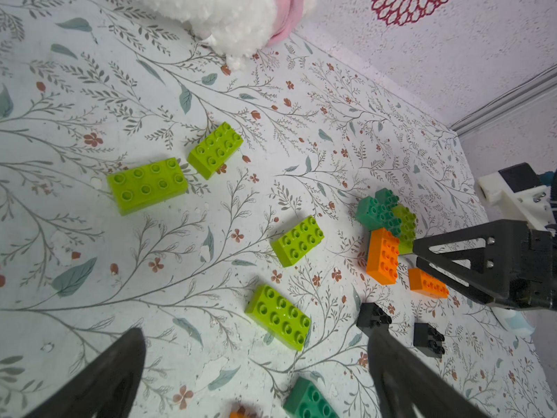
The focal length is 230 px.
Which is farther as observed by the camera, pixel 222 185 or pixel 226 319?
pixel 222 185

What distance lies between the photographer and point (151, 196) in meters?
0.202

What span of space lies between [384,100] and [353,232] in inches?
14.55

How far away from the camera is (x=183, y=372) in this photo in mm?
190

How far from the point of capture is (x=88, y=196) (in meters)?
0.193

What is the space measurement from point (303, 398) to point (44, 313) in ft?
0.731

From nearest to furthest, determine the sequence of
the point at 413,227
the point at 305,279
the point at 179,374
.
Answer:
1. the point at 179,374
2. the point at 305,279
3. the point at 413,227

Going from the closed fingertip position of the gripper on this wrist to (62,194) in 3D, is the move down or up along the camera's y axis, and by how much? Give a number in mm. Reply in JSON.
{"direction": "up", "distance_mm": 61}

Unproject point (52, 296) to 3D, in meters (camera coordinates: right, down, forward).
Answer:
(-0.169, 0.061, 0.161)

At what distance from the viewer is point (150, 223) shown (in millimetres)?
213

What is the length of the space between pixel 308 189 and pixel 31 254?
0.963 feet

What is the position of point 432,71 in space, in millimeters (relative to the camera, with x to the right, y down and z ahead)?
(390, -328, 628)

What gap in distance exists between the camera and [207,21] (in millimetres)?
245

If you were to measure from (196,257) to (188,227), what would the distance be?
0.096ft

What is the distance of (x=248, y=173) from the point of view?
0.954 ft

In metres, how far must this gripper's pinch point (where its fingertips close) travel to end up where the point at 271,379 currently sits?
0.170

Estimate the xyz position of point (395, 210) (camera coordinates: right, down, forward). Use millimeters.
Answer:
(180, 3, 379)

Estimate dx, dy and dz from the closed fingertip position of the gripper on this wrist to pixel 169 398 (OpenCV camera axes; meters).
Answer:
(-0.079, 0.091, 0.084)

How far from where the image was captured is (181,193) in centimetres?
23.0

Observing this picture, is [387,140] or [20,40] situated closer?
[20,40]

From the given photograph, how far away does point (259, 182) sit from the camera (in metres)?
0.295

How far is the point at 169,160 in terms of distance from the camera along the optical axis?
0.219 meters

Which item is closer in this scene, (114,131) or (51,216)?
(51,216)

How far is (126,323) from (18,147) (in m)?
0.164

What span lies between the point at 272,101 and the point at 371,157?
0.219 m

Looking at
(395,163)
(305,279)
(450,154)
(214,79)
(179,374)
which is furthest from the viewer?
(450,154)

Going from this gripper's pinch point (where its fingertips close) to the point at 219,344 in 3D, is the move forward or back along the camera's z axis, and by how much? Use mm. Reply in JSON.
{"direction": "forward", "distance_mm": 117}
